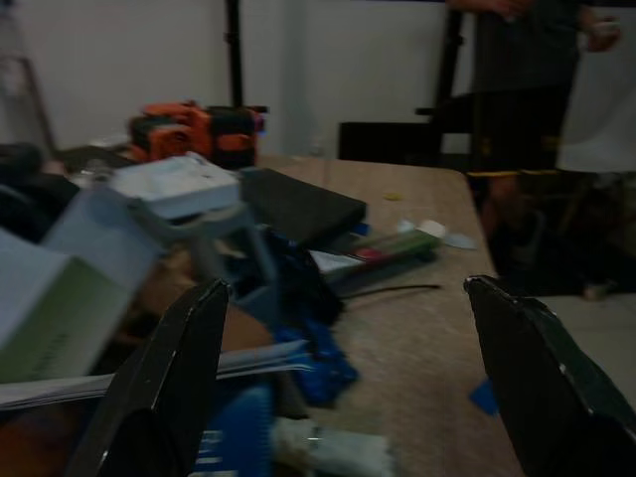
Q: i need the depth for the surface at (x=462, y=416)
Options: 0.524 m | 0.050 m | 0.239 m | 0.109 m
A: 0.239 m
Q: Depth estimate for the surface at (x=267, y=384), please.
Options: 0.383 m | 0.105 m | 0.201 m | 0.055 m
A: 0.201 m
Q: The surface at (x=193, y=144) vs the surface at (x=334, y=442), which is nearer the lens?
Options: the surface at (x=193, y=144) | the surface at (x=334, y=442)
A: the surface at (x=334, y=442)
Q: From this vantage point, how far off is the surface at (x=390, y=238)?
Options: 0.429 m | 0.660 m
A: 0.429 m
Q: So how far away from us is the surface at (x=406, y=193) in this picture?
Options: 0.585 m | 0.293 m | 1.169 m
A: 0.585 m
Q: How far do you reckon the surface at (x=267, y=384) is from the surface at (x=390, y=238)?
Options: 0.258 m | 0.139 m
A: 0.258 m
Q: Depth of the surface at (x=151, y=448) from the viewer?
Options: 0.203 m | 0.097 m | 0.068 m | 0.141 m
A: 0.068 m
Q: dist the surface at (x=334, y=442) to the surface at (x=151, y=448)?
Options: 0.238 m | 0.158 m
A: 0.158 m
